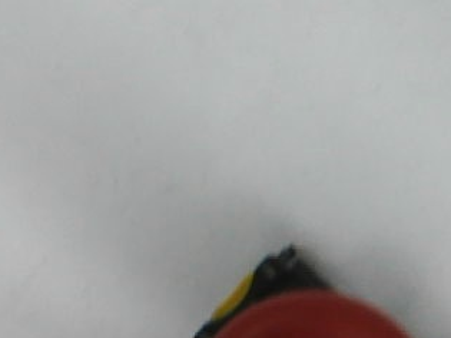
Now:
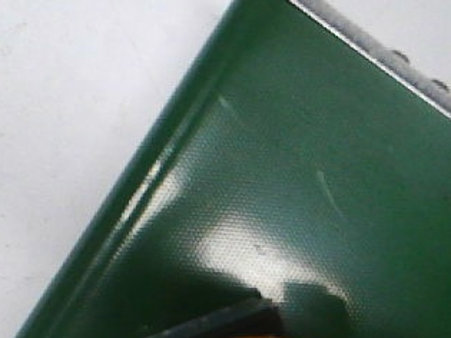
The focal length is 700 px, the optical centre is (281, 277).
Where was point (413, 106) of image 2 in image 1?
out of view
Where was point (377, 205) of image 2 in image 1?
out of view
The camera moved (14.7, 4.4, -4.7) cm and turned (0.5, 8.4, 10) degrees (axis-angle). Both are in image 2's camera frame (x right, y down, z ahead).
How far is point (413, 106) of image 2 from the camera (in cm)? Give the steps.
Same point in image 1: out of view, so can't triangulate
Depth by eye: about 18.1 cm
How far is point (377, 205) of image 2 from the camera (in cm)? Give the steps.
Same point in image 1: out of view, so can't triangulate
Depth by eye: about 18.2 cm
